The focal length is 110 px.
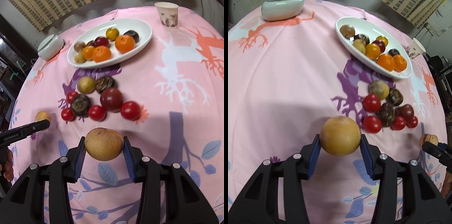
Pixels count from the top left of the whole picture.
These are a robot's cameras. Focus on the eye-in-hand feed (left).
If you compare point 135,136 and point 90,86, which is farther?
point 90,86

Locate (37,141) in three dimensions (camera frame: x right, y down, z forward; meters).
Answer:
(-0.202, 0.083, 0.230)

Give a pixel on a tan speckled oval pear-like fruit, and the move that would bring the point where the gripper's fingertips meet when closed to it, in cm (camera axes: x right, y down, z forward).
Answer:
(104, 144), offset (0.0, -0.8, -3.6)

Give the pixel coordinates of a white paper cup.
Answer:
(168, 15)

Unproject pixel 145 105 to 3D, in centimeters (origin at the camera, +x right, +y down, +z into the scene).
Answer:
(5.6, -1.0, 16.9)

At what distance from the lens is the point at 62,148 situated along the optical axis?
19.5cm

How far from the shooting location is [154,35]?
0.718 ft

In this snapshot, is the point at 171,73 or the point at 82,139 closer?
the point at 82,139

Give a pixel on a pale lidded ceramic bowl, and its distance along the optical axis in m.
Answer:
[50,46], 0.334 m

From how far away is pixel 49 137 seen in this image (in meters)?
0.219

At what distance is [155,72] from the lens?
0.184 meters

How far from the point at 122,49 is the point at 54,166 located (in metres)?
0.236

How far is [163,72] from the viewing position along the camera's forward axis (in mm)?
177

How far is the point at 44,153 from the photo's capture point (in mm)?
209

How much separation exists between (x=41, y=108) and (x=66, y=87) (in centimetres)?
11.1

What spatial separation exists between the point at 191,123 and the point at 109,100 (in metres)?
0.137

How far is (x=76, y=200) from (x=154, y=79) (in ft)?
0.911

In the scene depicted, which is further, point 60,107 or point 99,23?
point 99,23

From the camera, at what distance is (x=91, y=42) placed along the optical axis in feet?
0.838

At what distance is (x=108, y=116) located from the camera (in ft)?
0.610
